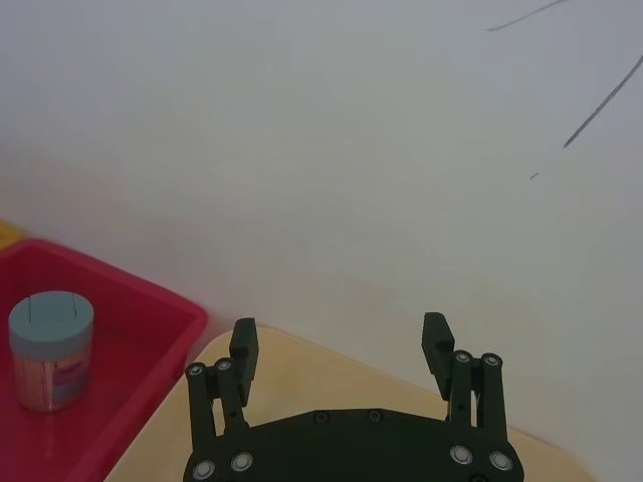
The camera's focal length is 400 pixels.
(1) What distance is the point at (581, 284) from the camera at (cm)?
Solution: 25.8 centimeters.
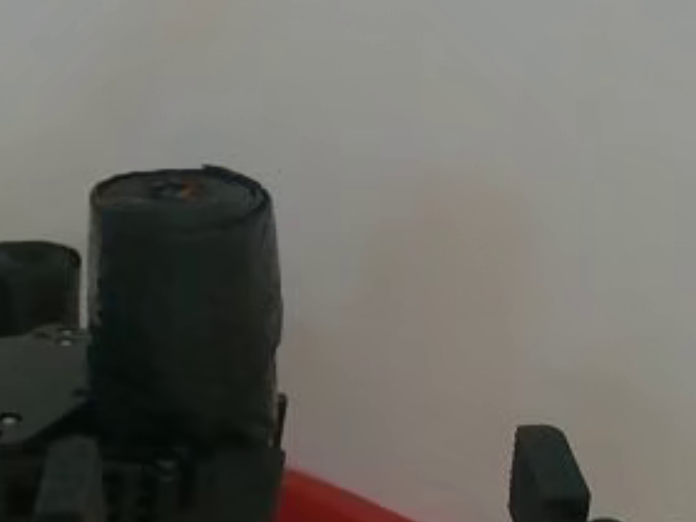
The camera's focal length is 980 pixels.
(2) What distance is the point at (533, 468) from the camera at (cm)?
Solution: 16.8 centimeters.
